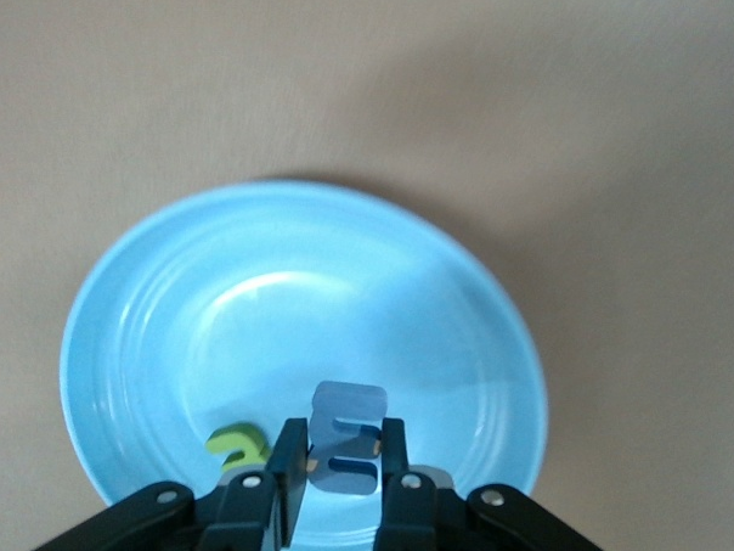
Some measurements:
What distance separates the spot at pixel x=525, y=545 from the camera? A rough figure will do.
About 9 cm.

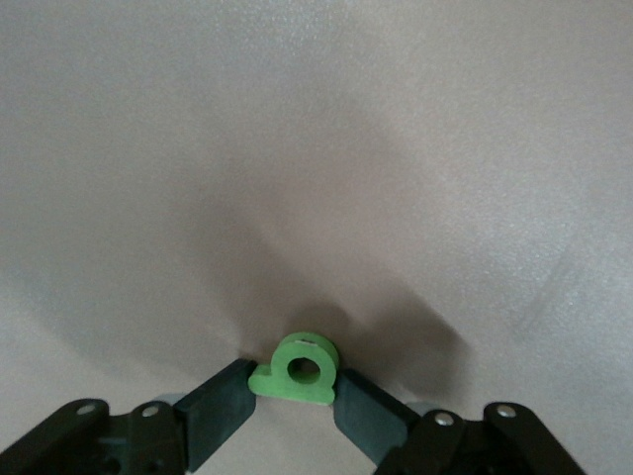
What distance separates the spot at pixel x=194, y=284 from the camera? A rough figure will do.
About 14 cm.

